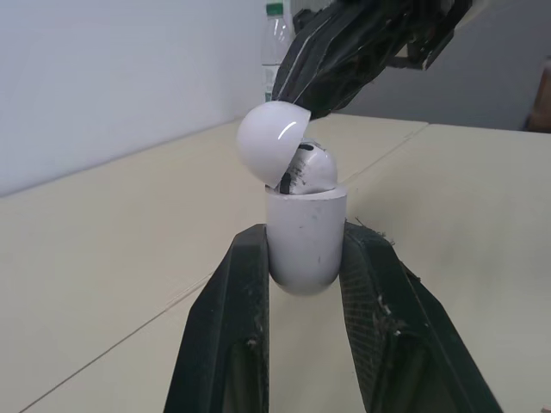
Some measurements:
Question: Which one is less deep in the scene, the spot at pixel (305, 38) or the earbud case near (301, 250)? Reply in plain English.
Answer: Of the earbud case near (301, 250) and the spot at pixel (305, 38), the one nearer the lens is the earbud case near (301, 250).

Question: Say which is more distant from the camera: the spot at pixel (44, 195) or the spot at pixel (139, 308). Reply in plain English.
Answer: In terms of distance to the camera, between the spot at pixel (44, 195) and the spot at pixel (139, 308) the larger belongs to the spot at pixel (44, 195).

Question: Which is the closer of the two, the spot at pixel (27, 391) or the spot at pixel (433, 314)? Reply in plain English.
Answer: Out of the spot at pixel (27, 391) and the spot at pixel (433, 314), closest to the camera is the spot at pixel (433, 314).

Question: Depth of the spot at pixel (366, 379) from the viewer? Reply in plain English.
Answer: The camera sees the spot at pixel (366, 379) at a depth of 6.9 cm.

